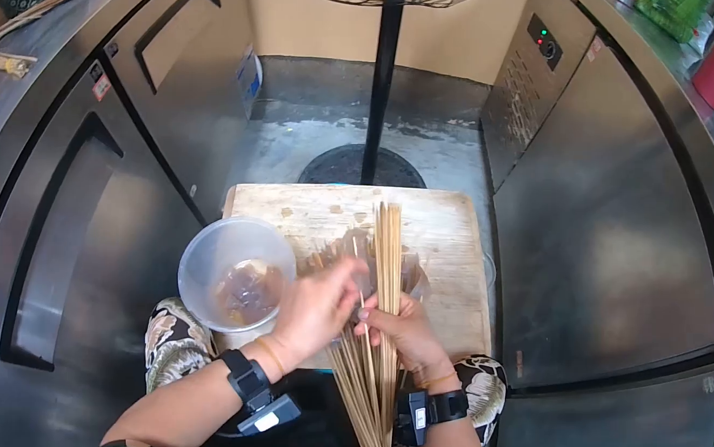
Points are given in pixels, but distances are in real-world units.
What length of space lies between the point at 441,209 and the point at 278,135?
0.764 meters

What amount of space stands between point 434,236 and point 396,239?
8.48 inches

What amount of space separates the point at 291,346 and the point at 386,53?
1.691 ft

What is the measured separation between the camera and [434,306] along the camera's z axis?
1.797ft

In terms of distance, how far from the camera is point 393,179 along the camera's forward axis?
106.1 centimetres

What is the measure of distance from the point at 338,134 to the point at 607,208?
3.056ft

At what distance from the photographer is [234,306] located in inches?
19.83

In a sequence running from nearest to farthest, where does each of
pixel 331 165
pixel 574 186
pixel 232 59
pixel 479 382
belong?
pixel 479 382
pixel 574 186
pixel 232 59
pixel 331 165

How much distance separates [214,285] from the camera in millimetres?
508

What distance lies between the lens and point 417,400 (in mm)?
326

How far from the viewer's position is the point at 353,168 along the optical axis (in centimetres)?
107.4

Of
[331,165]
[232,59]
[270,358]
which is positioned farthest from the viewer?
[331,165]

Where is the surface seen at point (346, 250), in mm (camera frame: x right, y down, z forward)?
(-13, 34, 421)

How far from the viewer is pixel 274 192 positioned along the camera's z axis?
2.061 ft

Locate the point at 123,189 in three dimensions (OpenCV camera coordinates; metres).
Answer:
(-0.343, -0.057, 0.403)

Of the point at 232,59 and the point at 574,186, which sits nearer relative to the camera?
the point at 574,186

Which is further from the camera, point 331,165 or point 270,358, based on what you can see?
point 331,165

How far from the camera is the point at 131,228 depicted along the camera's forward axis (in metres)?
0.443

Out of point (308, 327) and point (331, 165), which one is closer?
point (308, 327)

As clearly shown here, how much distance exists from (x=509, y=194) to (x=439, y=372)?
0.666 meters

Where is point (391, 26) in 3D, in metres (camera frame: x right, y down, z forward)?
(0.065, -0.347, 0.508)

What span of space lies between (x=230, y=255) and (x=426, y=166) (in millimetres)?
850

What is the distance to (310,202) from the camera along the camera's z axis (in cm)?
62.1
